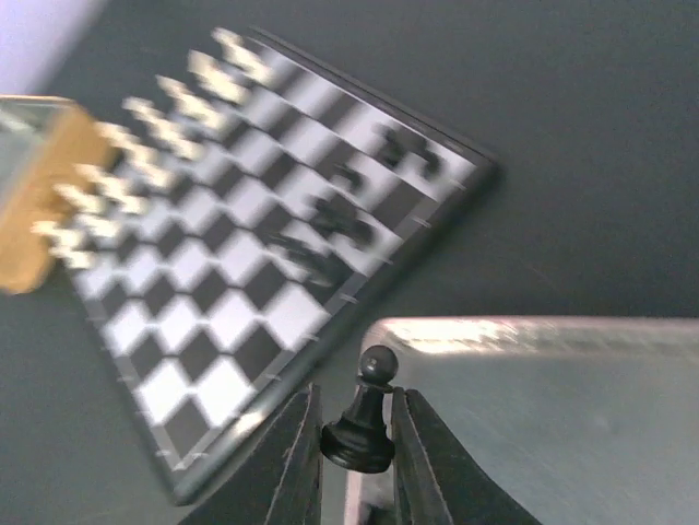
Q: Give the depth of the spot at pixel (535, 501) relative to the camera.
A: about 19.4 cm
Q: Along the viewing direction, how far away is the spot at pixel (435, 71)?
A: about 31.8 cm
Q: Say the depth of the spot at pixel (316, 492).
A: about 8.5 cm
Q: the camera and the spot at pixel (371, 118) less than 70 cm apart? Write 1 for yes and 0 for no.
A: 1
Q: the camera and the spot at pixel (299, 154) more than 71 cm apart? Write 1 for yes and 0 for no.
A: 0
